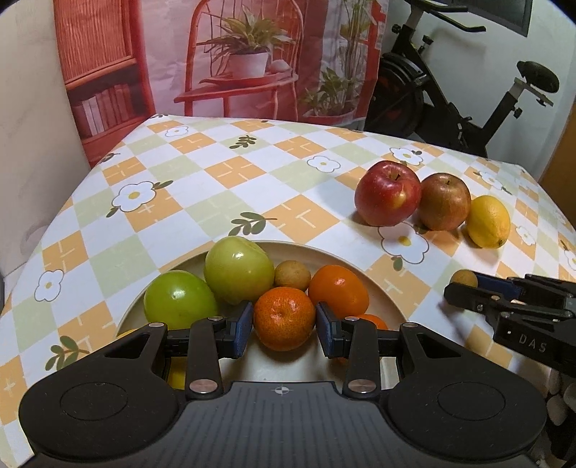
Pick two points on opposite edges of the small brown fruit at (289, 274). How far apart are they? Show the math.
Actual size ≈ 2.4 cm
Edge pixels: (274, 272), (310, 277)
Size in the image = √((310 - 274)² + (277 - 272)²) = 36 px
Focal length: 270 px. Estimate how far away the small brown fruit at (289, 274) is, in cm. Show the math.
Distance from the camera = focal length · actual size / size in the image = 270 · 2.4 / 36 = 18.0 cm
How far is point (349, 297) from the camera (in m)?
0.164
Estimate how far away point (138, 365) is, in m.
0.063
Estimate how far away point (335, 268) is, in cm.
17.6
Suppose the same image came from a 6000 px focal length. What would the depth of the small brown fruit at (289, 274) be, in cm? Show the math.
Distance from the camera = focal length · actual size / size in the image = 6000 · 2.4 / 36 = 400.0 cm
